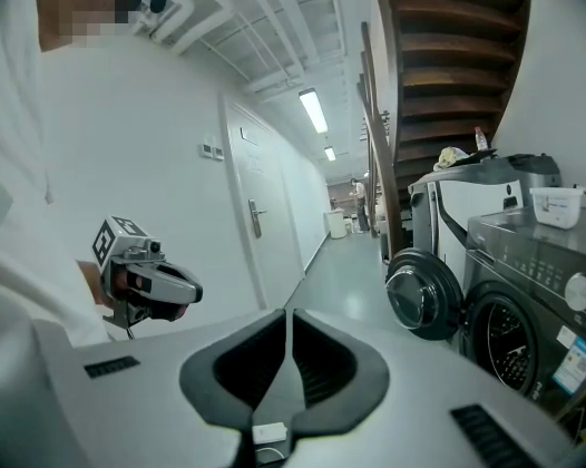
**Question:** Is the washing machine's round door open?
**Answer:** Yes, the round door is swung open.

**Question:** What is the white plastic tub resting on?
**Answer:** The dark washing machine

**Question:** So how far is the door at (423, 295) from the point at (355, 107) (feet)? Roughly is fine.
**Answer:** 10ft

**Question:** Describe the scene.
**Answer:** A long, narrow corridor with pale walls and ceiling lights stretches away from the camera, with dark machines and a wooden staircase on the right. A person in pale clothing on the left holds a gripper device with a black-and-white marker on it. Another person stands at the far end.

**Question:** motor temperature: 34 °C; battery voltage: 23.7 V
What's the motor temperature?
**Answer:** The motor temperature is 34 °C.

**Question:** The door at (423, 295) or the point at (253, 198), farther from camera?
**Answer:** The point at (253, 198)

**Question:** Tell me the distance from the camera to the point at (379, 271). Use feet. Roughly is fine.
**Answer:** 7ft

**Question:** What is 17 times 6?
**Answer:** 102

